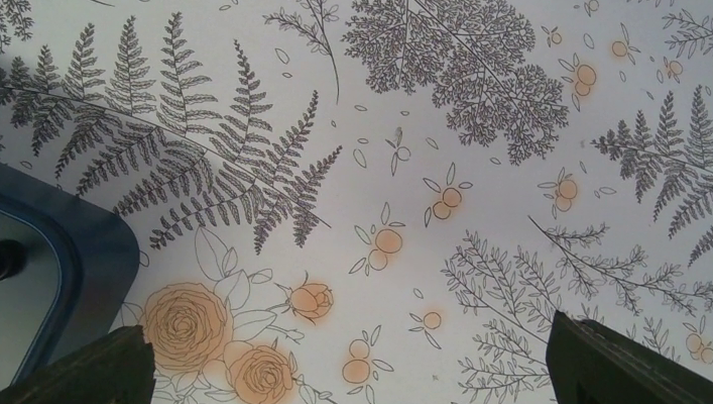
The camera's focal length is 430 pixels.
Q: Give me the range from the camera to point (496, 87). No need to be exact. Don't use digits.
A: Twenty-one centimetres
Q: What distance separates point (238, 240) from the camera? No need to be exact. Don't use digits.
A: Nineteen centimetres
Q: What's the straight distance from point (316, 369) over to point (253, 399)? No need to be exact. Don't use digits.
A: Three centimetres
